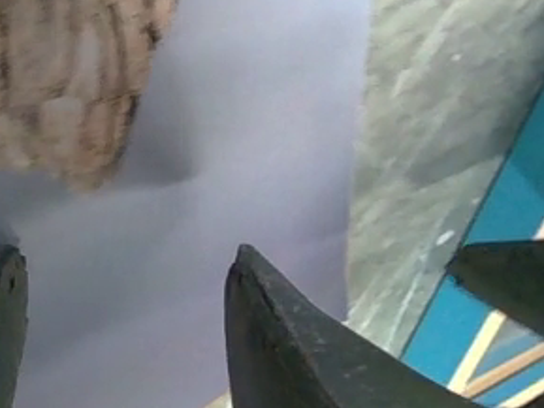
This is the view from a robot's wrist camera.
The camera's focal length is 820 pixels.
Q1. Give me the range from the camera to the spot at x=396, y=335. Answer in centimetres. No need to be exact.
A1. approx. 31 centimetres

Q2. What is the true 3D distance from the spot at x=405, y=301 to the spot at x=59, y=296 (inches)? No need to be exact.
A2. approx. 6 inches

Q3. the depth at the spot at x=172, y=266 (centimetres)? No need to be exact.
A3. approx. 18 centimetres

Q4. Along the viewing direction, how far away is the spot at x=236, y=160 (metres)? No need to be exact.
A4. approx. 0.17 metres

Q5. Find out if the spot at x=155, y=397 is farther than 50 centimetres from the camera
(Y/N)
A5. N

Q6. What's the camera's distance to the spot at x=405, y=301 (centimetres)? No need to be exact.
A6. approx. 29 centimetres

